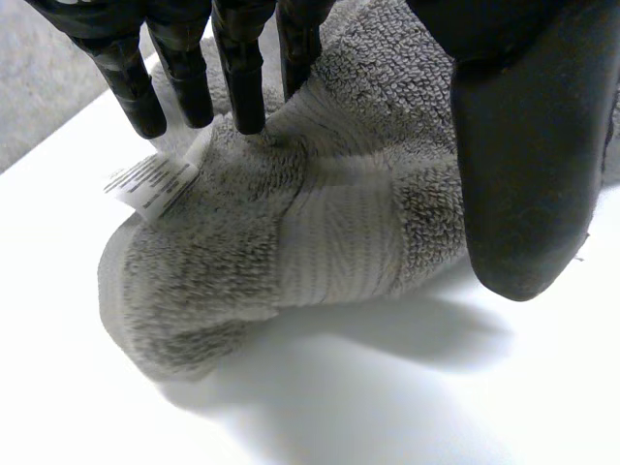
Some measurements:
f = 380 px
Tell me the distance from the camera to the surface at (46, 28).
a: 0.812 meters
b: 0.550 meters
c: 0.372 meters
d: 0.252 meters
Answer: b
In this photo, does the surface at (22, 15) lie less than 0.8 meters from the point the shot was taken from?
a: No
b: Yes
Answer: b
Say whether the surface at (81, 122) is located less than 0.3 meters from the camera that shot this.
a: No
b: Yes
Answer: a
